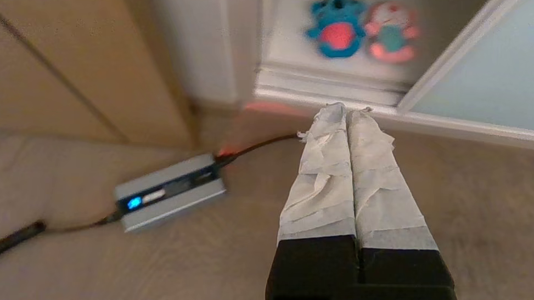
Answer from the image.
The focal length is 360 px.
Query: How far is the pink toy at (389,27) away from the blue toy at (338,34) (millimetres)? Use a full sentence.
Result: Between the pink toy at (389,27) and the blue toy at (338,34), the distance is 141 millimetres.
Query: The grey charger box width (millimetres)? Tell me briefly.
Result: For the grey charger box, the width is 106 millimetres.
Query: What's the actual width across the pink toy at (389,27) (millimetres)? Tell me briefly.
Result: Measured across, the pink toy at (389,27) comes to 133 millimetres.
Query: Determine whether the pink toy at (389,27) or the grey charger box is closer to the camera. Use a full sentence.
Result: The pink toy at (389,27) and the grey charger box differ in depth, and the closer of them is the grey charger box.
